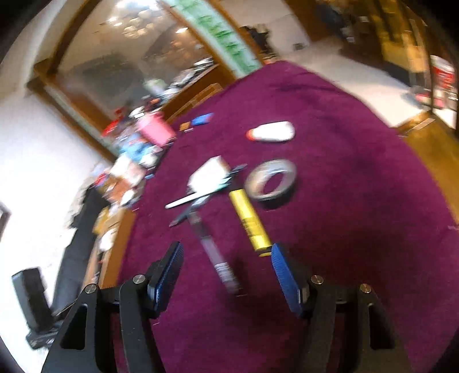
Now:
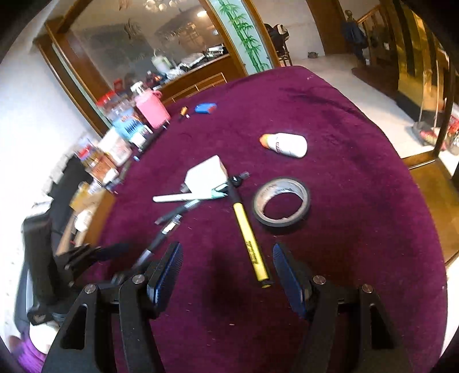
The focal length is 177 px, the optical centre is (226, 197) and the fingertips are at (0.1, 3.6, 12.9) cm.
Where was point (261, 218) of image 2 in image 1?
[258, 196]
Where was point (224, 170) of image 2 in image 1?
[223, 166]
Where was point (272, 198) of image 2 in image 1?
[266, 179]
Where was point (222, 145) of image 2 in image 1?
[220, 147]
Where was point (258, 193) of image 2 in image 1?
[253, 178]
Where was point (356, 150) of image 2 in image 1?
[333, 121]
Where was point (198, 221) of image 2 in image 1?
[206, 214]
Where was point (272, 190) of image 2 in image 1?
[264, 173]
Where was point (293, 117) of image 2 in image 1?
[277, 108]
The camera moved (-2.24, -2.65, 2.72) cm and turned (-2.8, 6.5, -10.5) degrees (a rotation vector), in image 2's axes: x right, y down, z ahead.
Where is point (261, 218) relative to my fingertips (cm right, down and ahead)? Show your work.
Match in image 1: (258, 196)
Lens distortion: small
Without the rotation = (258, 196) rotated by (2.8, -6.5, 10.5) degrees = (238, 191)
Disparity in y = 191 - 218 = -27 px
Pixels from centre = 191 - 197 = -6 px
Depth = (focal length * move down - pixels from centre * move ahead) / disparity = (177 * (-2.65) - (-6) * 2.72) / (-27) = (-469.05 - (-16.32)) / (-27) = -452.73 / (-27) = 16.8 cm
Right of the camera = (x - centre x) * depth / focal length = (261 - 226) * 16.8 / 177 = 3.3 cm
Down from the camera = (y - centre y) * depth / focal length = (218 - 197) * 16.8 / 177 = 2.0 cm
Offset = (right, down, depth) - fingertips = (3.3, 2.0, 16.8) - (0.1, 3.6, 12.9) = (3.2, -1.6, 3.9) cm
Between the fingers? no
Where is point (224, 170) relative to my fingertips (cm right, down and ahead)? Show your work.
Match in image 1: (223, 166)
Lens distortion: small
Without the rotation = (223, 166) rotated by (2.8, -6.5, 10.5) degrees = (209, 155)
Disparity in x = 209 - 224 = -15 px
Pixels from centre = 209 - 226 = -17 px
Depth = (focal length * move right - pixels from centre * move ahead) / disparity = (177 * (-2.24) - (-17) * 2.72) / (-15) = (-396.48 - (-46.24)) / (-15) = -350.24 / (-15) = 23.3 cm
Right of the camera ≈ -0.3 cm
Down from the camera ≈ -3.7 cm
Offset = (right, down, depth) - fingertips = (-0.3, -3.7, 23.3) - (0.1, 3.6, 12.9) = (-0.4, -7.3, 10.4) cm
Between the fingers? no
